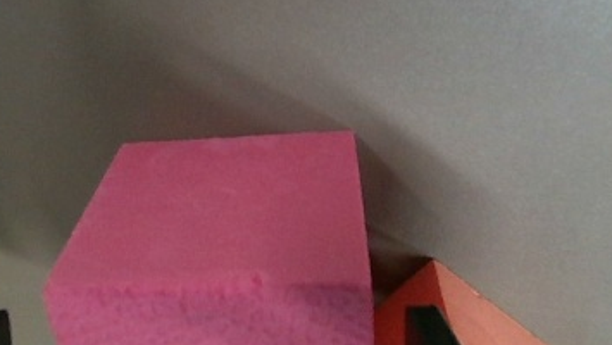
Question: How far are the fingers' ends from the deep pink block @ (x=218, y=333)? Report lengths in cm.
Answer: 4.5

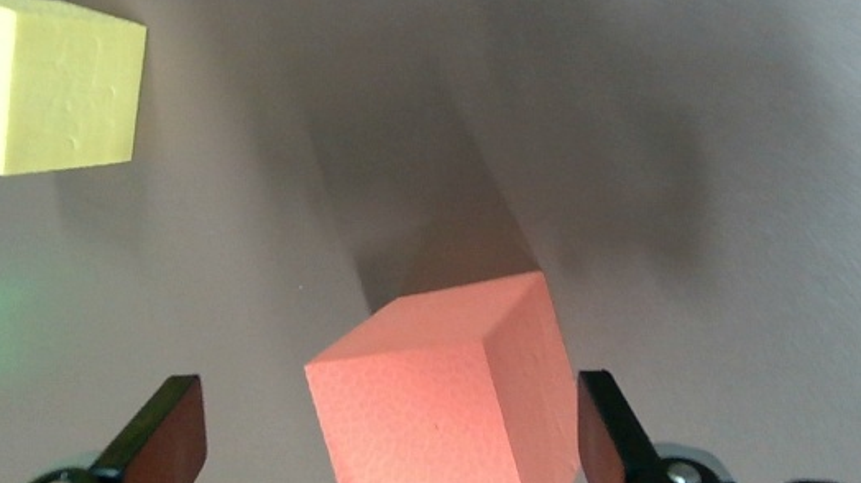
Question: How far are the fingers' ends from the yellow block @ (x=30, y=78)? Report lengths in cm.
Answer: 18.7

